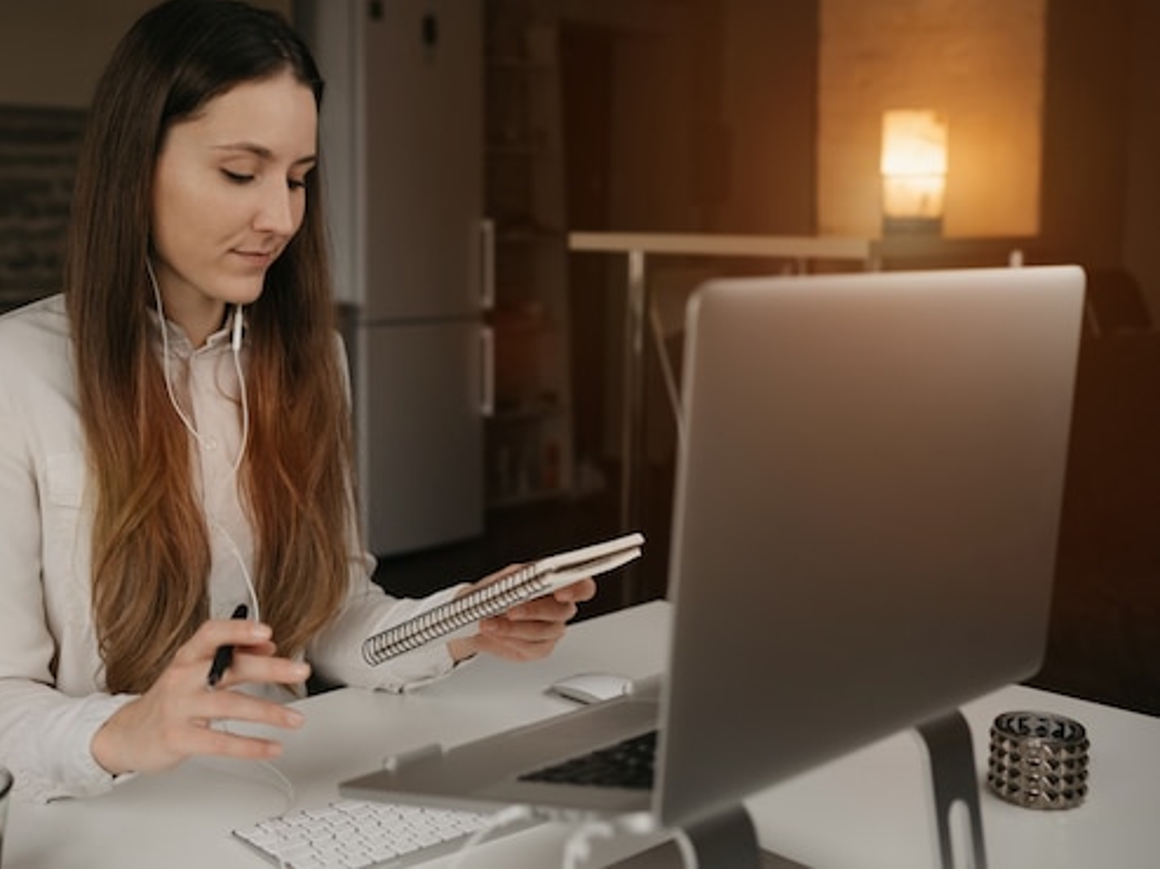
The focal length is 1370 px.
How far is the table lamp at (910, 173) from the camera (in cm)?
369.7
